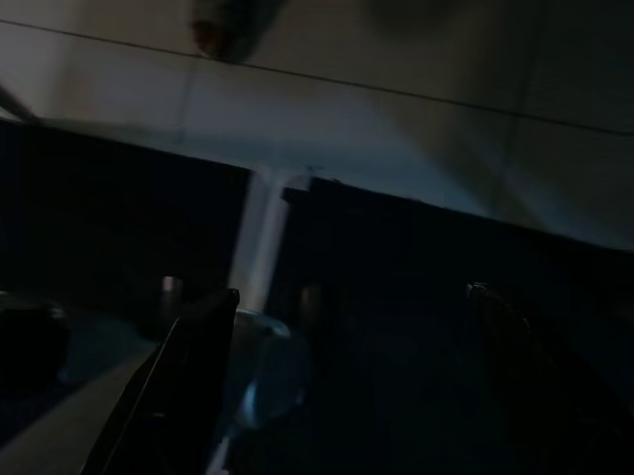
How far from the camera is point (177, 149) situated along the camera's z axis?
721 millimetres

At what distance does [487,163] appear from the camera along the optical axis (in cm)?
63.5

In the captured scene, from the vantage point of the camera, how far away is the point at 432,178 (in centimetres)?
64.4

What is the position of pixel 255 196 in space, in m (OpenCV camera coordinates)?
(-0.108, -0.062, 0.685)

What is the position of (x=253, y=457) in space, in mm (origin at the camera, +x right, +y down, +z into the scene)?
(-107, 371, 650)

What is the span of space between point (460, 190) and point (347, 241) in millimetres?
199

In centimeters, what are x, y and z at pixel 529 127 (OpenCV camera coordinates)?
(33.8, -16.8, 63.1)

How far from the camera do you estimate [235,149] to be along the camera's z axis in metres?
0.699

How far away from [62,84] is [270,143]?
465 millimetres

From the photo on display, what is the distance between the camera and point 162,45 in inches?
29.69

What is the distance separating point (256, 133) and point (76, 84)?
40.2 cm

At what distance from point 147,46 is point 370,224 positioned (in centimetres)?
55.3

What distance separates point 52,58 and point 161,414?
97.0 centimetres

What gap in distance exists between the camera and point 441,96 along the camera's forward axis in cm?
65.6

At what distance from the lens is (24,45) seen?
0.811 metres

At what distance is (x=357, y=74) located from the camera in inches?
26.68

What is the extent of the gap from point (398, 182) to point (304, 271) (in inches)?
8.40

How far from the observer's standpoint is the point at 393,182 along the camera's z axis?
0.651m
